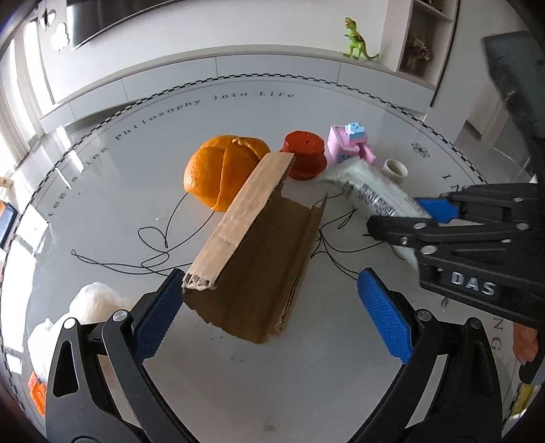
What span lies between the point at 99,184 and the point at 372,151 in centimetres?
29.1

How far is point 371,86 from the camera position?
88.9 centimetres

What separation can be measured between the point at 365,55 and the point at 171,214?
4.455 feet

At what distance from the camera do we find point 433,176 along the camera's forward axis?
19.9 centimetres

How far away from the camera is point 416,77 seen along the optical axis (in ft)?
2.61

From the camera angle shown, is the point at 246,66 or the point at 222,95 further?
the point at 246,66

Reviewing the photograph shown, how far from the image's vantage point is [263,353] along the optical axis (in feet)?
0.33

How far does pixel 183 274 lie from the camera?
0.328ft

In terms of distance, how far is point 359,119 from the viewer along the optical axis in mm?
261

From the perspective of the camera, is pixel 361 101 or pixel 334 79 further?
pixel 334 79

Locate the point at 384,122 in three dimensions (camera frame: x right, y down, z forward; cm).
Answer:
(16.8, -14.5, 26.4)

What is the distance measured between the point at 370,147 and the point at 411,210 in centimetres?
8.8

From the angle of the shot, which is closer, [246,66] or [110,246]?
[110,246]

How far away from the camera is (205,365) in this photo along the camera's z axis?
0.306 feet

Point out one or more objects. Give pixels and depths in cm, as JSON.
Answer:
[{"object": "glossy white table", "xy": [238, 382], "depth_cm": 8.9}]

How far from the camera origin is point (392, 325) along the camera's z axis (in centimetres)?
6.7

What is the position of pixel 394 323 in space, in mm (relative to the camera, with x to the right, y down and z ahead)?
(48, 42, 66)

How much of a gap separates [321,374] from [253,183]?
0.12 metres
